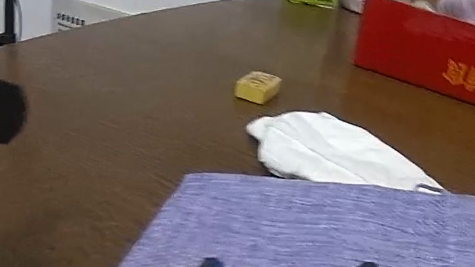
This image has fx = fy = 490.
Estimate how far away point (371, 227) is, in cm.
19.3
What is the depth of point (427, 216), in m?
0.20
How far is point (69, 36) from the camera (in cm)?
40.6
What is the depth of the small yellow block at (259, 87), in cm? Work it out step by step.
Real size ≈ 3.0 cm
Opposite edges: (236, 81), (277, 93)
Size in the image = √((277 − 236)² + (93 − 81)²) = 43 px
Depth = focal length × real size / size in the image = 490 × 3.0 / 43 = 34.2 cm
